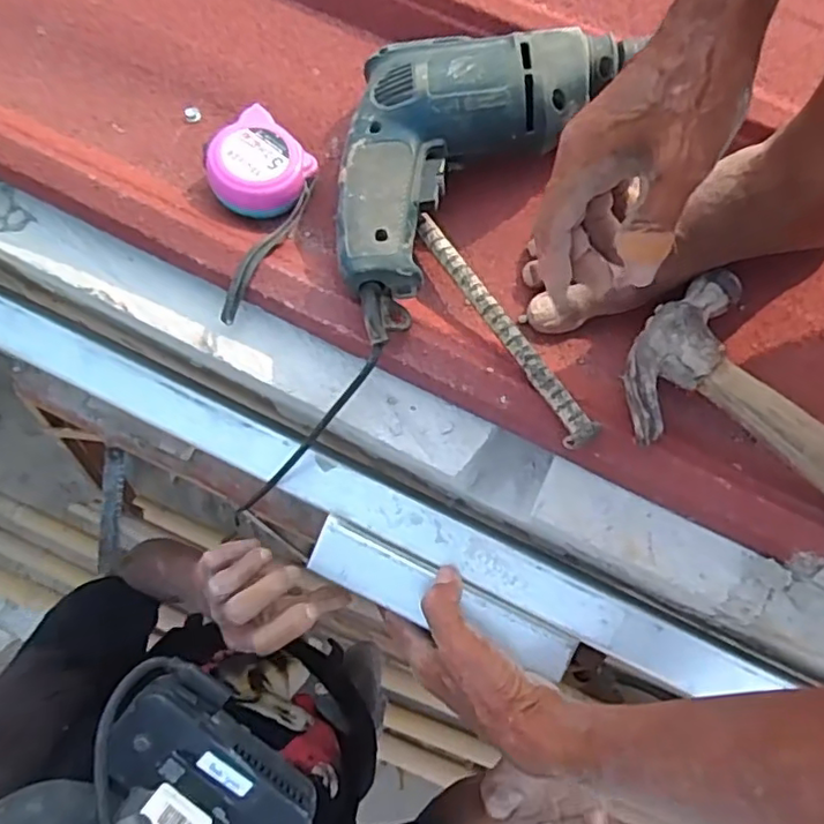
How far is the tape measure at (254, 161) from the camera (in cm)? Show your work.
Opposite edges: (218, 130), (294, 206)
Actual size ~ 7.2 cm
Size in the image = sqrt((294 - 218)**2 + (206 - 130)**2) = 107 px
Focal length ~ 670 px
Depth = focal length * actual size / size in the image = 670 * 7.2 / 107 = 45.1 cm
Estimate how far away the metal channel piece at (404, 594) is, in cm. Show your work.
Opposite edges: (316, 540), (566, 668)
Actual size ~ 19.3 cm
Size in the image = sqrt((566 - 316)**2 + (668 - 540)**2) = 281 px
Depth = focal length * actual size / size in the image = 670 * 19.3 / 281 = 46.0 cm
